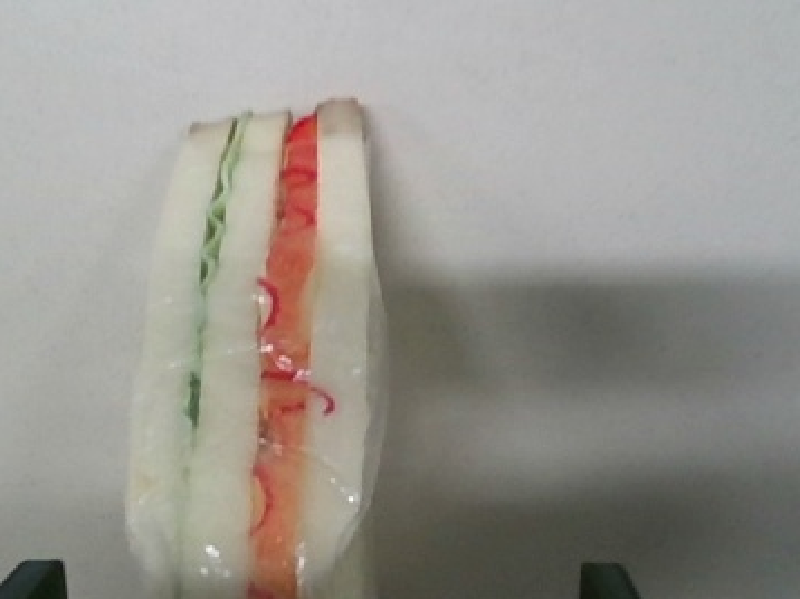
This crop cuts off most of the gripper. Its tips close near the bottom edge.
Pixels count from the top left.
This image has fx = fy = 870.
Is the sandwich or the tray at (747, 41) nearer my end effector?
The sandwich.
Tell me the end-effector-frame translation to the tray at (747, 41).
Right 103 mm, then up 107 mm, then forward 76 mm.
